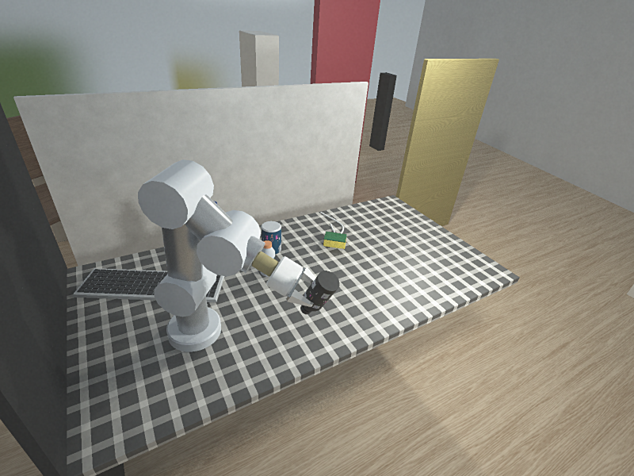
Comparing the can seen at x=272, y=235 and the bottle seen at x=320, y=291, the smaller distance from the camera belongs to the bottle.
The z-distance from the camera to the spot at x=121, y=143 is 1.41 metres.
Between the sponge seen at x=334, y=239 and the spot at x=121, y=284, the distance is 0.75 metres.
Of the sponge seen at x=334, y=239 and the spot at x=159, y=193, the more remote from the camera is the sponge seen at x=334, y=239.
The picture puts the spot at x=560, y=460 at a depth of 1.42 metres.
